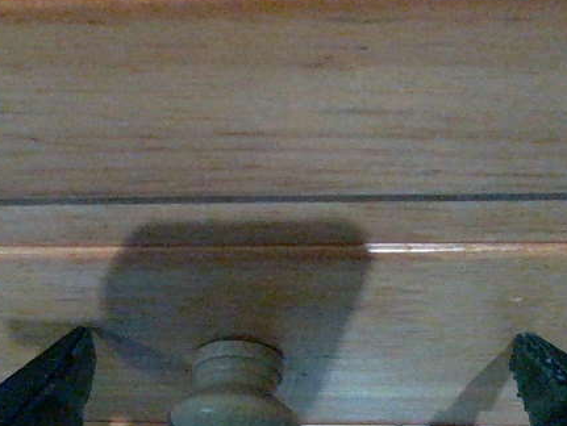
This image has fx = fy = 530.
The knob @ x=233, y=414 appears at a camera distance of 0.087 meters.
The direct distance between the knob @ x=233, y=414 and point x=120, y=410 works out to 0.046 meters.
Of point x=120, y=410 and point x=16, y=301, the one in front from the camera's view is point x=16, y=301.
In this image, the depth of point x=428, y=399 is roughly 0.115 meters.
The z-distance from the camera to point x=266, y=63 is 0.063 meters.
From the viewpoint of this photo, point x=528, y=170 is 0.073 meters away.
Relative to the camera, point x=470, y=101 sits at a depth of 0.066 meters.
